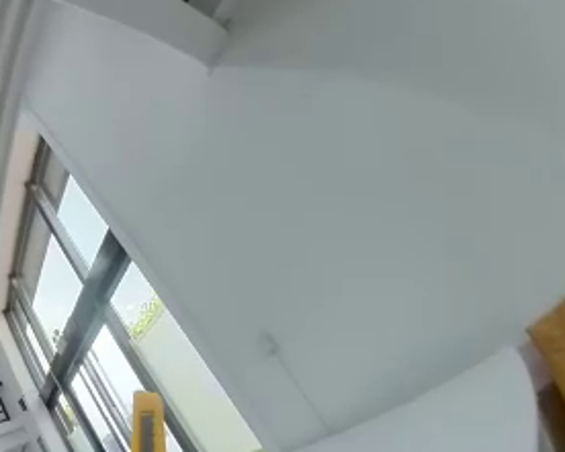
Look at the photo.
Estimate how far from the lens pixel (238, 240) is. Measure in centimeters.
135.1 cm.
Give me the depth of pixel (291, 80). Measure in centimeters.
124.4 cm.
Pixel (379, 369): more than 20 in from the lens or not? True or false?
True.
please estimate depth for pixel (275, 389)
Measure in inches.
49.4 in.
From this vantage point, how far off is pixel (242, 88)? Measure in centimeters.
133.7 cm.
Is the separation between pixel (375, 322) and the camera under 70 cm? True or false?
False.
